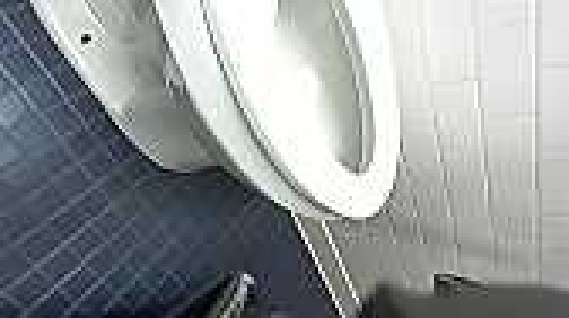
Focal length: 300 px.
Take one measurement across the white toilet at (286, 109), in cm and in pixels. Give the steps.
Real size ≈ 51.8 cm
Edges: (106, 109), (394, 109)
Size in pixels = 394 − 106 = 288 px
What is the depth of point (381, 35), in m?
0.46
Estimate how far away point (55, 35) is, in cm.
51.5
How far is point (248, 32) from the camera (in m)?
0.30
